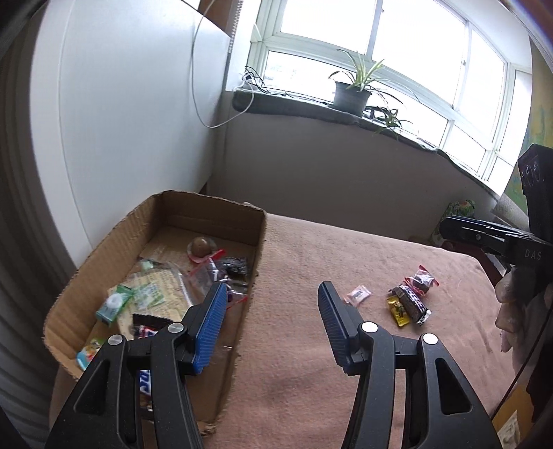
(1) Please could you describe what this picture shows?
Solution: A robot's dark gripper fingers reach over a table holding a cardboard box of assorted items and a few small packages, with a curved window behind and part of another gripper-like device at the right.
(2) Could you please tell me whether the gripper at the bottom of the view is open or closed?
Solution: It is open.
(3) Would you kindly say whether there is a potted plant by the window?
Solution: Yes, there is.
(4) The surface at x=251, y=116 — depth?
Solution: 66.6cm.
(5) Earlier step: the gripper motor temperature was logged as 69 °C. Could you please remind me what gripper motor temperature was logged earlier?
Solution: 69 °C
